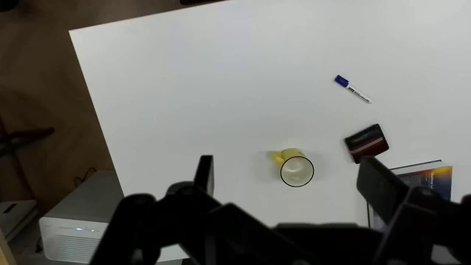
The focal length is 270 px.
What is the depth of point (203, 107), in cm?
79.9
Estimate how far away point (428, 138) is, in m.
0.83
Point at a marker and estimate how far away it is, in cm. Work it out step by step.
Location: (340, 80)
Endpoints: (336, 77), (372, 101)
Size in the image = sqrt((372 - 336)**2 + (101 - 77)**2) = 43 px
Physical size ~ 13.0 cm
Depth = focal length * physical size / size in the image = 270 * 13.0 / 43 = 81.6 cm
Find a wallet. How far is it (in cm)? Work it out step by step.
Location: (367, 144)
Endpoints: (349, 151), (384, 135)
Size in the image = sqrt((384 - 349)**2 + (151 - 135)**2) = 38 px
Physical size ~ 11.1 cm
Depth = focal length * physical size / size in the image = 270 * 11.1 / 38 = 78.9 cm
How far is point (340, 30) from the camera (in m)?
0.73
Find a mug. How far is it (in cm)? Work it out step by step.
Location: (296, 166)
Endpoints: (287, 149), (303, 185)
Size in the image = sqrt((303 - 287)**2 + (185 - 149)**2) = 39 px
Physical size ~ 11.6 cm
Depth = focal length * physical size / size in the image = 270 * 11.6 / 39 = 80.3 cm
